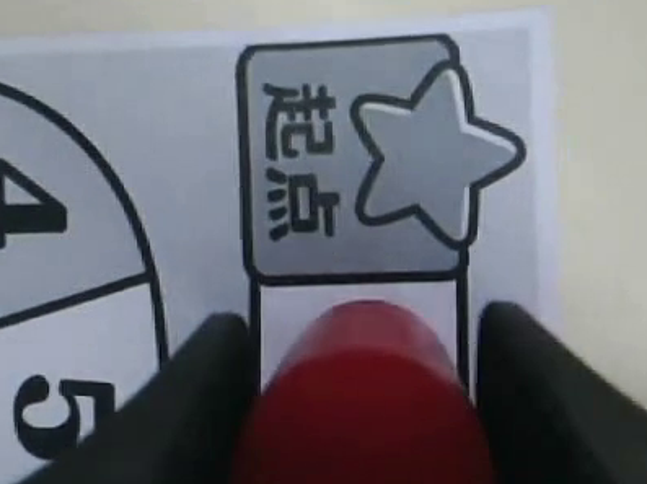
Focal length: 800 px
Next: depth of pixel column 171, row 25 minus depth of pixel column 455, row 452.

It's 7.6 centimeters farther away.

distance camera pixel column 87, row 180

The camera is 18.1 centimeters from pixel column 87, row 180.

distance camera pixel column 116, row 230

It's 18.1 centimeters away.

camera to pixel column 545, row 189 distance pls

17.4 centimeters.

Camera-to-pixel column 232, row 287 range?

Estimated at 18.0 centimeters.

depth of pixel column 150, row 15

Looks like 17.8 centimeters.

